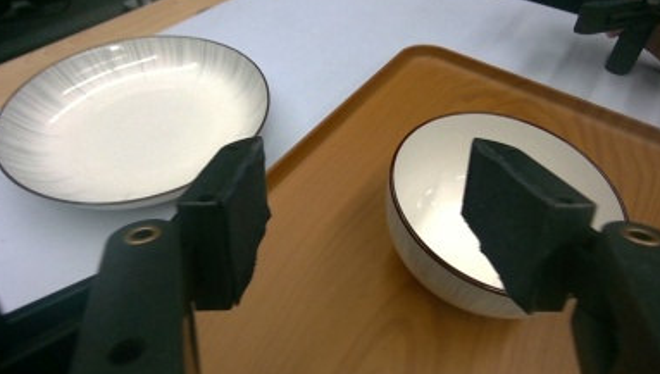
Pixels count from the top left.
The depth of the bowl seen at (433, 192) is 21.1 cm.
The surface at (583, 102) is at a depth of 31.9 cm.
In this photo, of the surface at (440, 76) and the surface at (440, 155), the one closer to the camera is the surface at (440, 155).
Of the surface at (376, 273) and the surface at (619, 185), the more distant from the viewpoint is the surface at (619, 185).
Seen from the camera, the surface at (361, 152) lies at a depth of 28.6 cm.
The distance between the camera and the surface at (76, 223) comes out to 24.1 cm.
